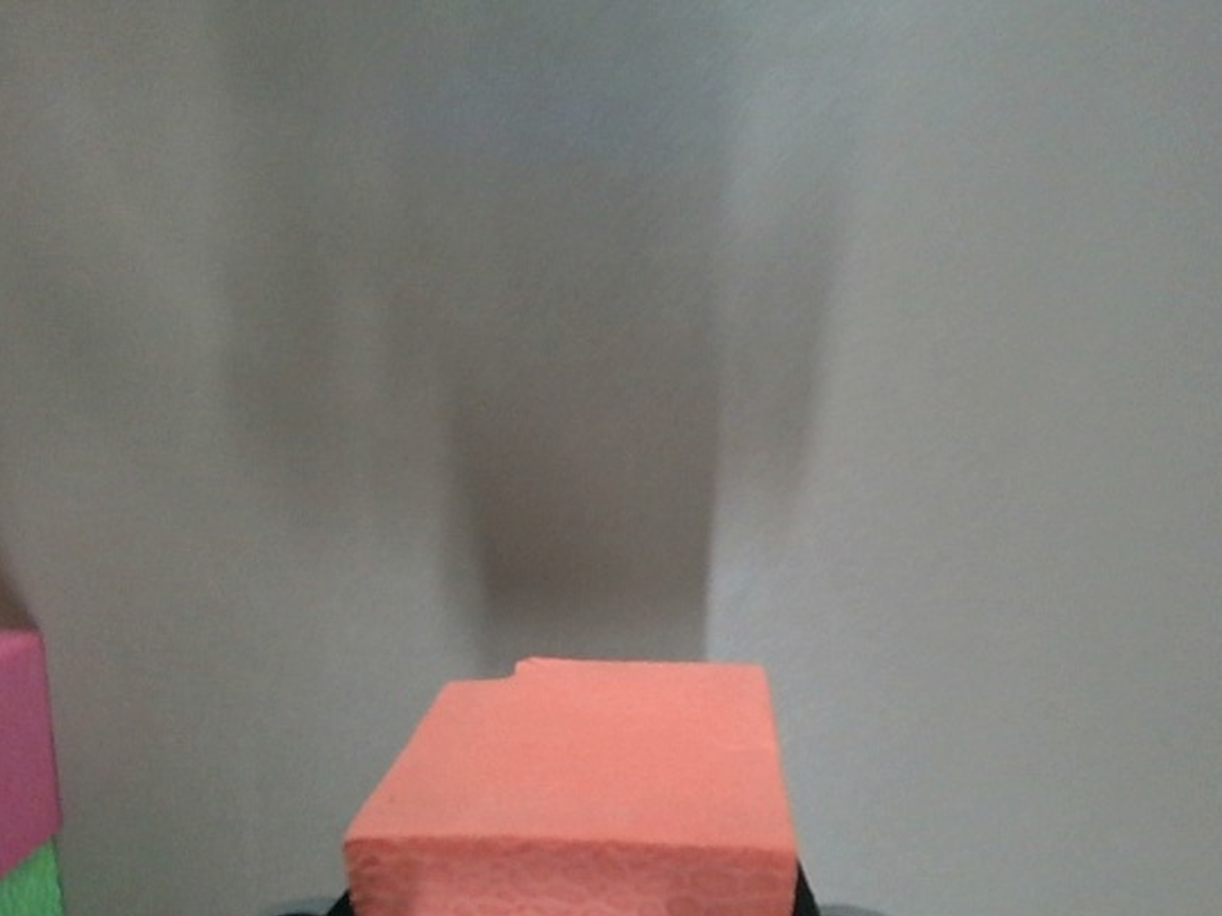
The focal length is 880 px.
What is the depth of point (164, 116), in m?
0.20
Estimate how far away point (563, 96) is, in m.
0.21
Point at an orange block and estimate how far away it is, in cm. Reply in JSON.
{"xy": [570, 855], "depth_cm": 11.2}
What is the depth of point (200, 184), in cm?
20.9
